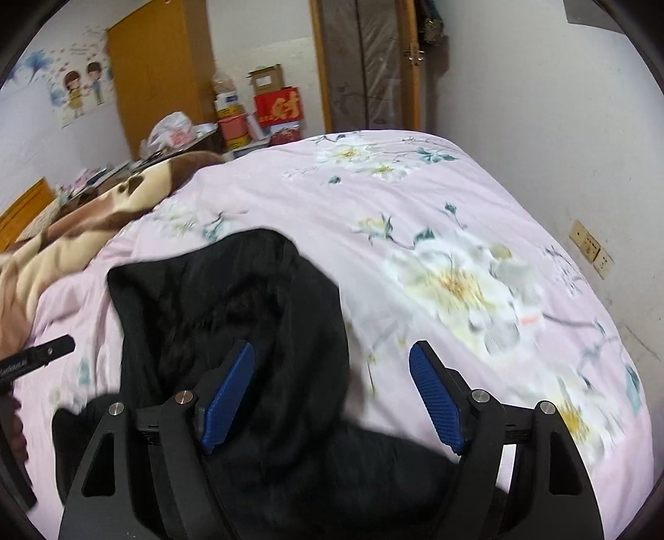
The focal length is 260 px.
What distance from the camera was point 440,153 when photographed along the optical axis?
571mm

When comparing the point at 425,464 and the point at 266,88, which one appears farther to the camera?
the point at 266,88

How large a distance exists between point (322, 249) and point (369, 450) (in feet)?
0.885

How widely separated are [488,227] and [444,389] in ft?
1.104

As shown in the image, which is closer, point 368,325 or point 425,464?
point 425,464

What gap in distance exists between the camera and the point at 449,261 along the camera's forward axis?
0.987ft

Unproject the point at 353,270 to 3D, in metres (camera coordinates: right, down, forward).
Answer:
(0.029, -0.012, 0.324)

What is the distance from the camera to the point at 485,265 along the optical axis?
279mm

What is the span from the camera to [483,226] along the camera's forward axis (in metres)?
0.328

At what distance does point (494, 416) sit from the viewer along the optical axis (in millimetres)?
60

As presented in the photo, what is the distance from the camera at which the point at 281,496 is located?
13.5 centimetres

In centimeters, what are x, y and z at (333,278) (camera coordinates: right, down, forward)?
(0.3, -0.2, 32.0)

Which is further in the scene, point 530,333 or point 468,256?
point 468,256

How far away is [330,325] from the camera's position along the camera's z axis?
20.1 cm

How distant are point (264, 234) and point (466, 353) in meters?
0.283

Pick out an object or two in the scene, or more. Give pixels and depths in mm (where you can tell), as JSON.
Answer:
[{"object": "bedspread", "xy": [456, 232], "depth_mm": 334}, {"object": "wooden wardrobe", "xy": [153, 71]}, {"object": "door", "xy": [365, 62], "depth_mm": 1847}]

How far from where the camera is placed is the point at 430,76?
1628 mm

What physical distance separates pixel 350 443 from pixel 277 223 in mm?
362
